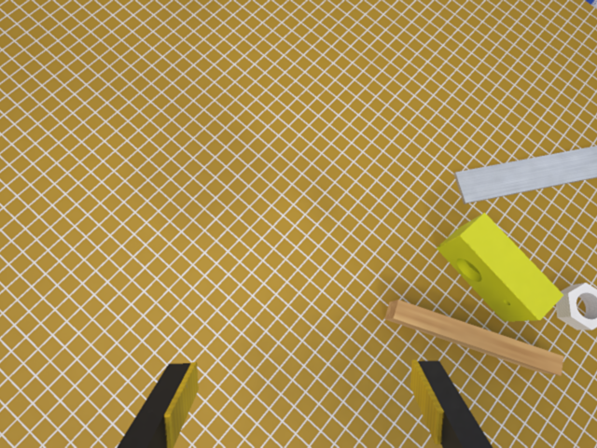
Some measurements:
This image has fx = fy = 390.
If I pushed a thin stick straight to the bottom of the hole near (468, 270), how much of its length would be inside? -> Approximately 0.7 cm
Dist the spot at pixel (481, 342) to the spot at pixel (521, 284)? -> Approximately 4.1 cm
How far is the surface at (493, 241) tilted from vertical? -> Approximately 90 deg
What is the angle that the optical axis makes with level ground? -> Approximately 75 deg
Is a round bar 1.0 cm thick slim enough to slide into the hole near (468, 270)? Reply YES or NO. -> YES
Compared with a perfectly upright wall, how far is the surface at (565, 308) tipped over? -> Approximately 2 deg
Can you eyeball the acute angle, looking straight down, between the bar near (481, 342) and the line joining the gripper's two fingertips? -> Approximately 19 deg
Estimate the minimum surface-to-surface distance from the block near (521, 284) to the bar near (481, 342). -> Approximately 1.2 cm
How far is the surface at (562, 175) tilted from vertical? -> Approximately 90 deg
